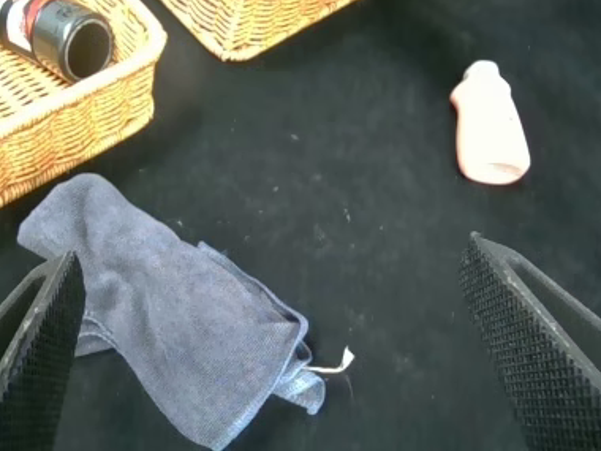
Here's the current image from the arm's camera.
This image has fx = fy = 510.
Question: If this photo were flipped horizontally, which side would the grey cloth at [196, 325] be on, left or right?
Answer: right

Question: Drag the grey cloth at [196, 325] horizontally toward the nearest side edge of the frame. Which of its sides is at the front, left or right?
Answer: left

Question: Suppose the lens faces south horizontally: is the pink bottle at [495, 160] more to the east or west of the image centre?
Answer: west

